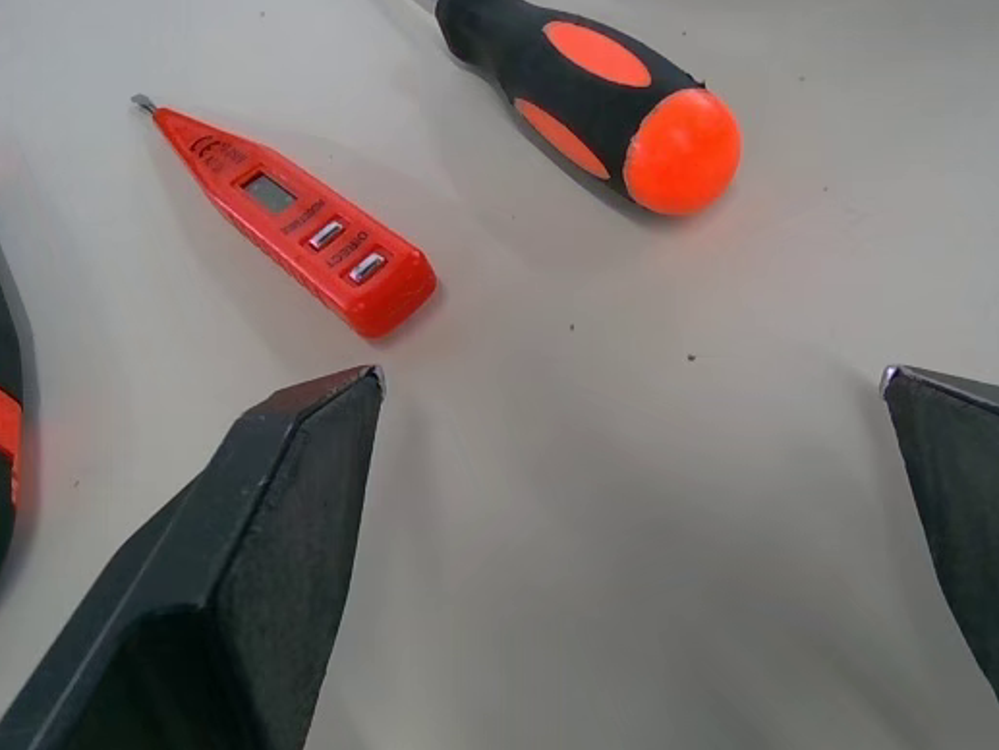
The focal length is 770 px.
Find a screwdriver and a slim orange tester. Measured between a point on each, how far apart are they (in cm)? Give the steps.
Screwdriver: pixel (601, 95), depth ~ 13.3 cm
Slim orange tester: pixel (362, 269), depth ~ 13.2 cm
Gap across the image ~ 5.1 cm
Depth gap = 13.3 - 13.2 = 0.1 cm
Distance = sqrt(gap across the image**2 + depth gap**2) = sqrt(5.1**2 + 0.1**2) = 5.1 cm
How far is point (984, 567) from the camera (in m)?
0.079
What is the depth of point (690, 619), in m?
0.099
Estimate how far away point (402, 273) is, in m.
0.132
